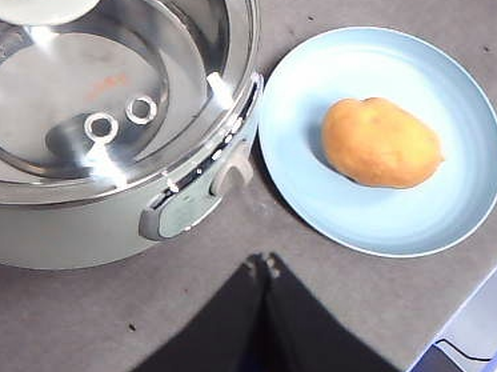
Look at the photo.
- To tow the lid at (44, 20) farther from the orange-brown potato, which way should the robot drag it, left or right?
[a] right
[b] left
- b
- If the orange-brown potato were pushed directly toward the centre of the photo, which way would it move in the image, right or left?
[a] left
[b] right
- a
- The lid sits toward which compass direction, east or west, if this photo was taken with the camera level and looking south?
[a] east
[b] west
- a
